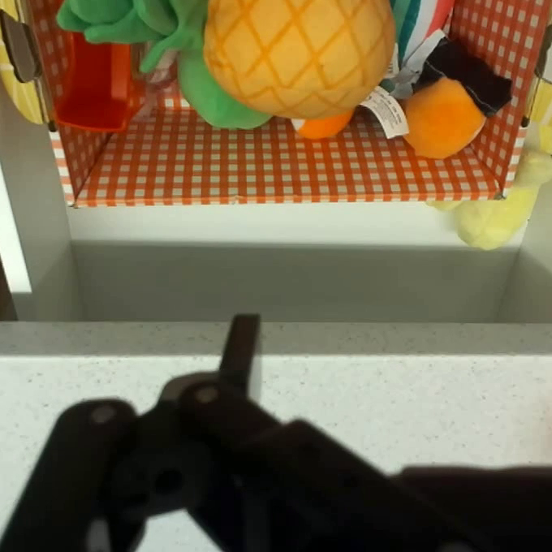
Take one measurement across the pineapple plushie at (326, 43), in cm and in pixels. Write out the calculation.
True size ≈ 9.1 cm
Edges: (205, 43), (394, 43)
Size in the image = 394 - 205 = 189 px
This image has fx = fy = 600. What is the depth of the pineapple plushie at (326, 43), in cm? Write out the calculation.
Depth = focal length * true size / size in the image = 600 * 9.1 / 189 = 28.9 cm
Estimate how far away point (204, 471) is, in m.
0.12
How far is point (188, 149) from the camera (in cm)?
37.0
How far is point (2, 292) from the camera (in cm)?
40.8
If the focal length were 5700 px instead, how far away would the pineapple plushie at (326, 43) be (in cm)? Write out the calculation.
Depth = focal length * true size / size in the image = 5700 * 9.1 / 189 = 274.4 cm
